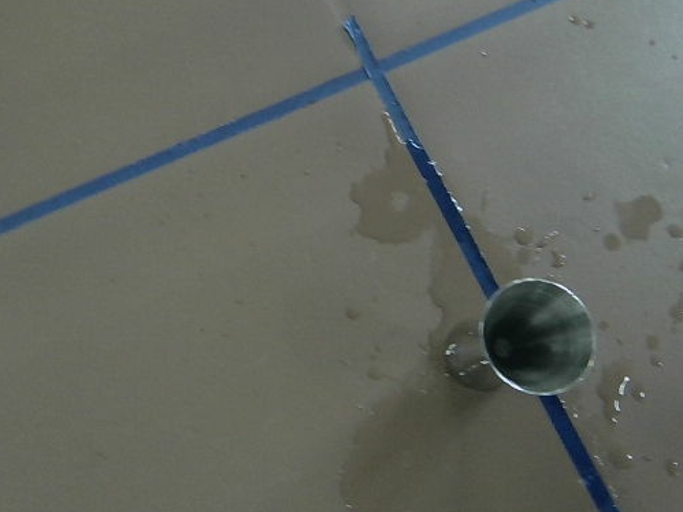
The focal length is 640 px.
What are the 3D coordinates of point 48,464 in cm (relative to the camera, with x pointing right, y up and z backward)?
(-16.7, -11.9, -36.4)

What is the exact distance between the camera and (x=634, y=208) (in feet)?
1.311

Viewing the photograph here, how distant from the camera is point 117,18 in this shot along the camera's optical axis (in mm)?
424

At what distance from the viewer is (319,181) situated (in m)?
0.401

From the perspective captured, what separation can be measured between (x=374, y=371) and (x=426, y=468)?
0.062 m

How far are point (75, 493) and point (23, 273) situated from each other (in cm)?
13.4

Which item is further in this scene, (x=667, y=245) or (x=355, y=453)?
(x=667, y=245)

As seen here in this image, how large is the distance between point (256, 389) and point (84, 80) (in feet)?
0.757

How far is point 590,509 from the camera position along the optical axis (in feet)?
1.183

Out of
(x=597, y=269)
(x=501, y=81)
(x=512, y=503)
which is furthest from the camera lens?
(x=501, y=81)

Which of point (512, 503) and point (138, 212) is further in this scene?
point (138, 212)

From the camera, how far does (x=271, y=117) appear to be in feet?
1.346

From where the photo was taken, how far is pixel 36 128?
407mm

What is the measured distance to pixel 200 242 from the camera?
0.392 meters

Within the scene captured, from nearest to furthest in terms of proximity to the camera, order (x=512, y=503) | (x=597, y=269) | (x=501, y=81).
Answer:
(x=512, y=503) < (x=597, y=269) < (x=501, y=81)

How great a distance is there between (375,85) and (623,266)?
19.3 centimetres

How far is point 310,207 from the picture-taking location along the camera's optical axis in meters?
0.398

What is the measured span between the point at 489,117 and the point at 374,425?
20.7 cm

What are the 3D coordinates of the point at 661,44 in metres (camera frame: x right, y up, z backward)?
(0.215, 0.142, -0.425)

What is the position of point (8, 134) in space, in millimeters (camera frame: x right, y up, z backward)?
(-213, 78, -406)

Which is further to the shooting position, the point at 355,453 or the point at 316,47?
the point at 316,47

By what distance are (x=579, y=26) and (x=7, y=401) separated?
43.2 centimetres

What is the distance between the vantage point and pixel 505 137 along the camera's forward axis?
409mm
